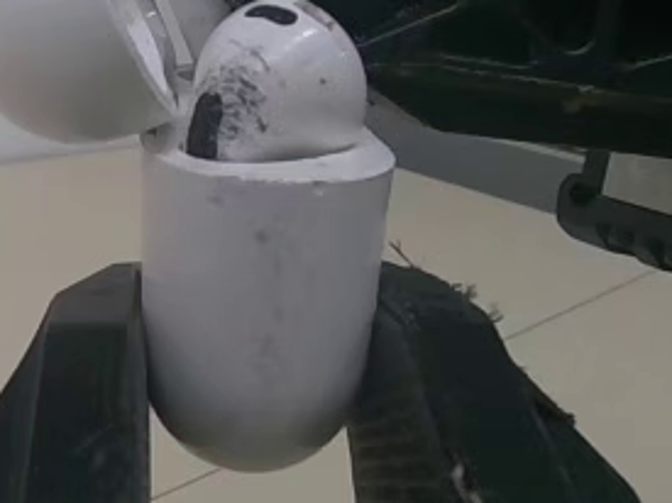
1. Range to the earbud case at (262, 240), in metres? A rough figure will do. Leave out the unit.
0.07
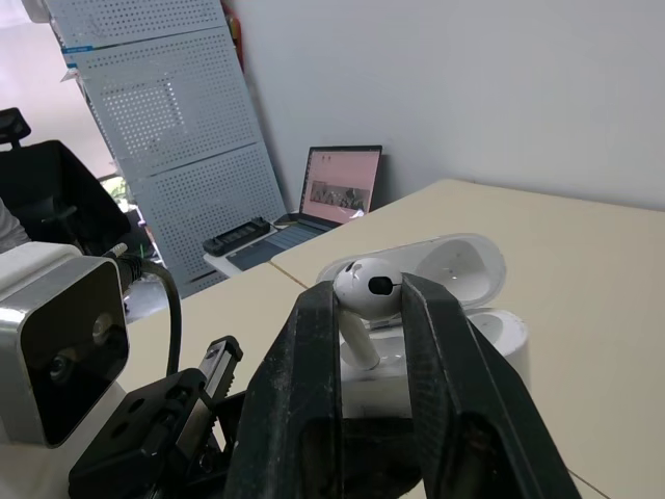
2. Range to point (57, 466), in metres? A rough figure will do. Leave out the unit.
0.11
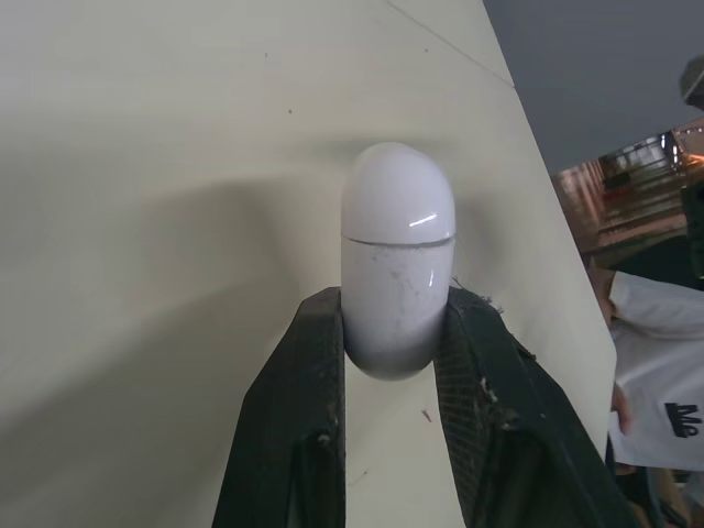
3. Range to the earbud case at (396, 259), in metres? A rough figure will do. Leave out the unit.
0.07
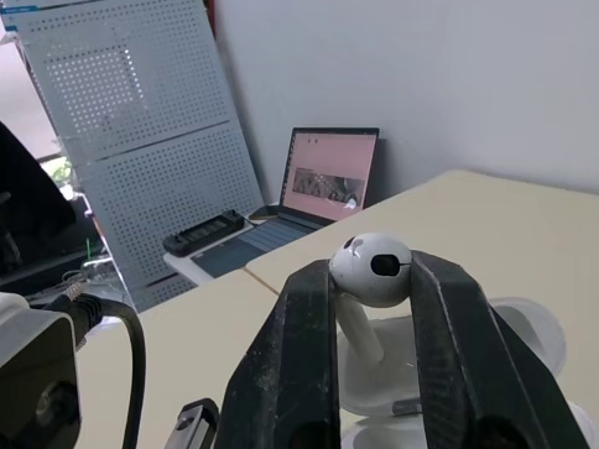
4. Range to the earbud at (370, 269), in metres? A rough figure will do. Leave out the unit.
0.09
